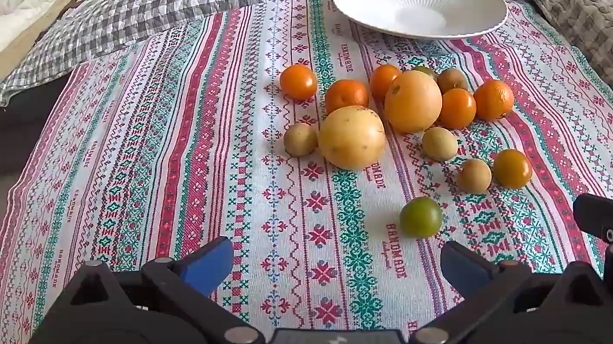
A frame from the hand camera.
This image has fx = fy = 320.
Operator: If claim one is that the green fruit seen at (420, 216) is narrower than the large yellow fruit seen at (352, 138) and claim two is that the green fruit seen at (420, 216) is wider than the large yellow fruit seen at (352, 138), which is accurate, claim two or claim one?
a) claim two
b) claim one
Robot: b
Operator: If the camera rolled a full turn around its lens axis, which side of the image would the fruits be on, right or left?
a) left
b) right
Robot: b
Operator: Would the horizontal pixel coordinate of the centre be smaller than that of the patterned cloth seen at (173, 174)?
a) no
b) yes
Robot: a
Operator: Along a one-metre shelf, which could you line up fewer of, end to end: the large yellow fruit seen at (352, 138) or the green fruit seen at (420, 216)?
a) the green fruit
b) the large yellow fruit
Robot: b
